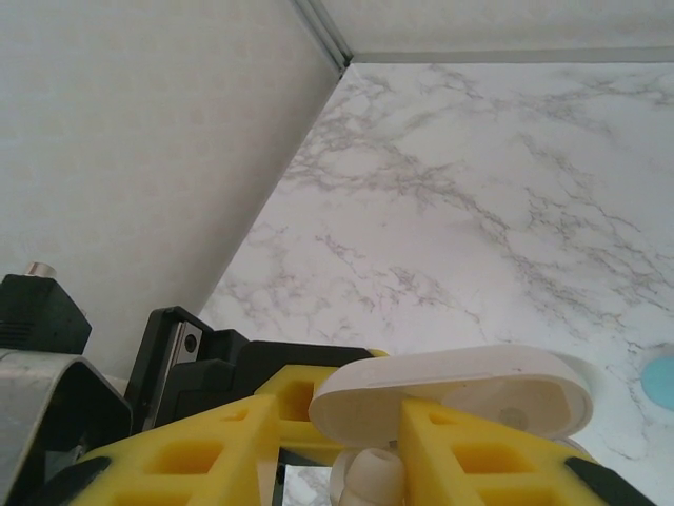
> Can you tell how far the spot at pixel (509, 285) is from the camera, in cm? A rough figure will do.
44 cm
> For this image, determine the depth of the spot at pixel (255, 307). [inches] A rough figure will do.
24 in
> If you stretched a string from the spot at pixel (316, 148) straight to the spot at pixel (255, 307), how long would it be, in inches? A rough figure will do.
11 in
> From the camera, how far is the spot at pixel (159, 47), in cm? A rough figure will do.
57 cm
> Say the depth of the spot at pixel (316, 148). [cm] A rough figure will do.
71 cm
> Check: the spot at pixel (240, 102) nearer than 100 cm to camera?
Yes
